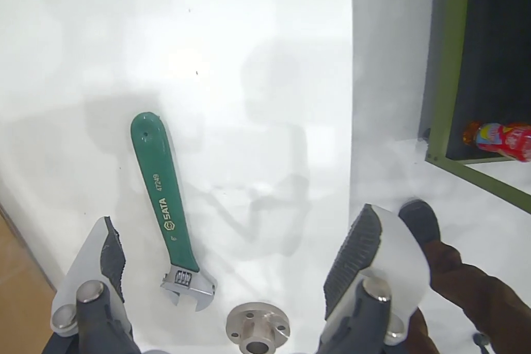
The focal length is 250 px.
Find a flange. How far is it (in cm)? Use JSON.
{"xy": [258, 332], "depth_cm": 19.8}
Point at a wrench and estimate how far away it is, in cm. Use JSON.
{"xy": [165, 209], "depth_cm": 16.4}
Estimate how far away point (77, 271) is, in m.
0.091
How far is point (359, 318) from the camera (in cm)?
6.7
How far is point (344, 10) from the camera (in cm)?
10.9
